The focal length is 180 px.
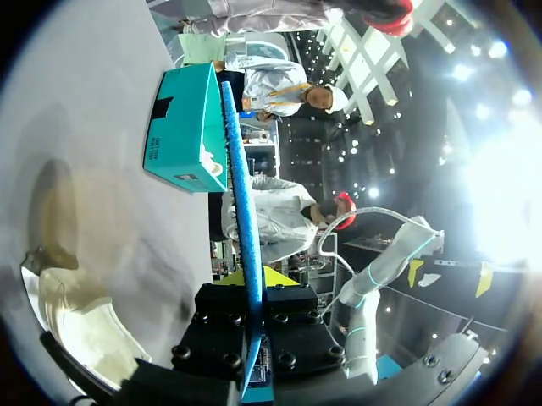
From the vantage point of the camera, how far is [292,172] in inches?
257.40

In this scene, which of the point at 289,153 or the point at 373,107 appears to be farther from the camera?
the point at 289,153

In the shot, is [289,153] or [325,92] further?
[289,153]

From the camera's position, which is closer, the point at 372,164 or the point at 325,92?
the point at 325,92

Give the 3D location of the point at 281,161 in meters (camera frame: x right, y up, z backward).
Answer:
(0.599, 1.511, -6.518)

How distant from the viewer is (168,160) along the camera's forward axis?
1.075 feet

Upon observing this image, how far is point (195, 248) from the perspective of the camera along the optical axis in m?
0.674

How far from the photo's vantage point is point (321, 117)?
657.4cm

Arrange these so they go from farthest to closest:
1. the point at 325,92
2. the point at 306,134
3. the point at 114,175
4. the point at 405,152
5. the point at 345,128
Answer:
the point at 306,134 > the point at 345,128 > the point at 405,152 > the point at 325,92 > the point at 114,175

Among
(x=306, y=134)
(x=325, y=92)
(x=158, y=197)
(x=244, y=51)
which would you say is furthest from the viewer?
(x=306, y=134)

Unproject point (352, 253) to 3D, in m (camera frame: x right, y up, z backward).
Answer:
(2.902, -1.685, -5.294)

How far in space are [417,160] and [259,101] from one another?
173.21 inches

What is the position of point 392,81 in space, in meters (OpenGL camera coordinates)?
(3.773, 3.599, -3.361)

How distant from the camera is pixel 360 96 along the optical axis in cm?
453.1

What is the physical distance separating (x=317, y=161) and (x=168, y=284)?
6839 mm

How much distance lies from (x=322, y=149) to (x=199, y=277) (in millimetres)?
6876

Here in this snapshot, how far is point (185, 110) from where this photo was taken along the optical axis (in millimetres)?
336

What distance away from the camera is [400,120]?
11.625 feet

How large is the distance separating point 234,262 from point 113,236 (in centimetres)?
221.4

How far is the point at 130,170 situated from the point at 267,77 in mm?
1196

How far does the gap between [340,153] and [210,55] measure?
5702 millimetres

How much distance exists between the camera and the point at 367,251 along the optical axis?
15.097 feet

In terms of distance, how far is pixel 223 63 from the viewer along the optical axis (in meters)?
0.934
